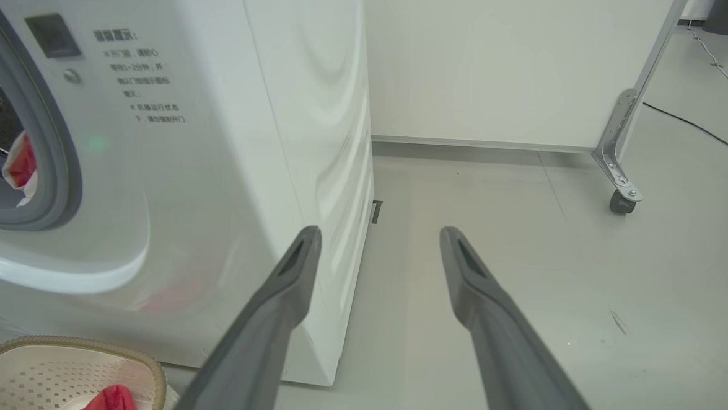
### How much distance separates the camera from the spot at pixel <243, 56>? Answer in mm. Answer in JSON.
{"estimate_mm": 167}

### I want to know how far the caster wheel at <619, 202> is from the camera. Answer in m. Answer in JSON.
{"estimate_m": 0.675}

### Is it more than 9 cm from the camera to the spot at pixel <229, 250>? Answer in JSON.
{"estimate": true}

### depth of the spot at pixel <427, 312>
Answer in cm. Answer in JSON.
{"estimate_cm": 53.6}

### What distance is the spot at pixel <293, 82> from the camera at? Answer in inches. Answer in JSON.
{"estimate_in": 9.1}

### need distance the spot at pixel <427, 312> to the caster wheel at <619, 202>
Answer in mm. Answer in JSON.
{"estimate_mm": 532}

